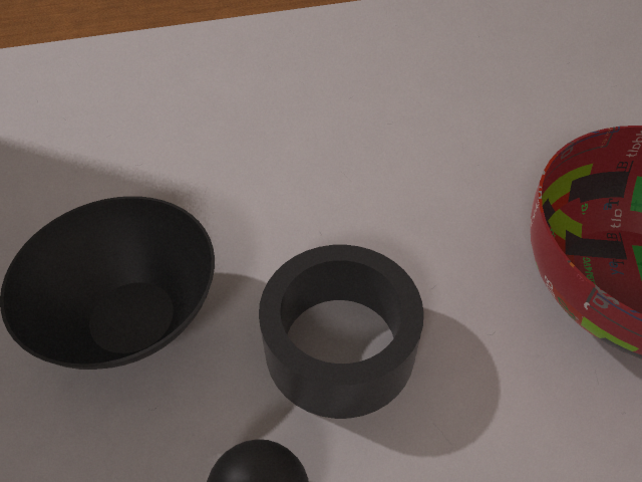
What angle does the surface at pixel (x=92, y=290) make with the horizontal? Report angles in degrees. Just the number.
49
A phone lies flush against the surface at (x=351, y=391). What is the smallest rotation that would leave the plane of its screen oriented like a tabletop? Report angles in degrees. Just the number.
90
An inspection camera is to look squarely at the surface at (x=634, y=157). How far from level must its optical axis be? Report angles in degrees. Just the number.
11
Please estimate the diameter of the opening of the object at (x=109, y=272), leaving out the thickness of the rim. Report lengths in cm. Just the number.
13
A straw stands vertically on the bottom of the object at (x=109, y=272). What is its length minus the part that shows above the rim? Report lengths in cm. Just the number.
5
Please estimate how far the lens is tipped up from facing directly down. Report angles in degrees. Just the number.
39
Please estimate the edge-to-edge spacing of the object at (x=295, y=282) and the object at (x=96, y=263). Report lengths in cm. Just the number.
3
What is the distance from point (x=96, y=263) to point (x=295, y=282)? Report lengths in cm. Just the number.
15
